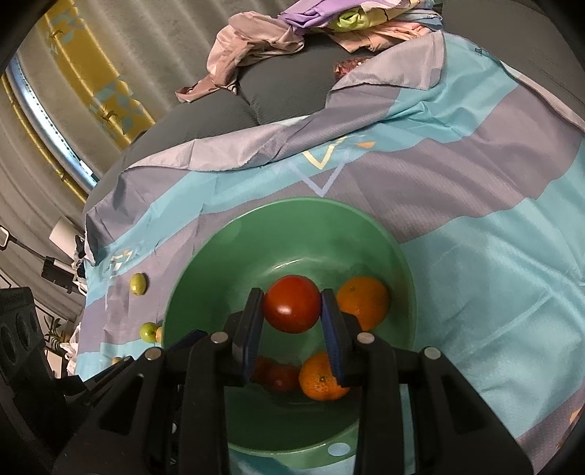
1. Please estimate how far point column 172, row 164 lies from point column 399, row 282. Give it in mm. Leave out the unit.
552
2. camera to point column 244, row 340 distance pls
Give it in mm. Leave out the unit.
76
3. Which is nearer to us in this shot, point column 172, row 164 or point column 155, row 292?
point column 155, row 292
4. Estimate the camera's range to point column 399, row 282. Give it in mm. Leave out the unit.
130
5. Checking: how far is point column 119, row 167 from my camera right now, in mm? Leave out the unit.
507
